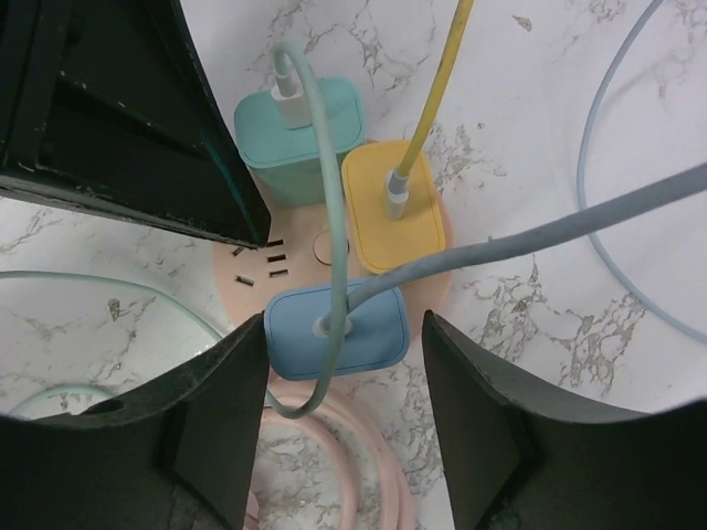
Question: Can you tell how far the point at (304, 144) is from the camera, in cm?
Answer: 13.9 cm.

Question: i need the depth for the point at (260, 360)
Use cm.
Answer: 13.2 cm.

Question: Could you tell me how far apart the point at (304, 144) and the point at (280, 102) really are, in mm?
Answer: 17 mm.

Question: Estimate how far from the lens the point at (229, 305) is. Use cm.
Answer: 17.5 cm.

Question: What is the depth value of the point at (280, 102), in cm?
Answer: 12.6 cm.

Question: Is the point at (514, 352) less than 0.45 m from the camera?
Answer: Yes.

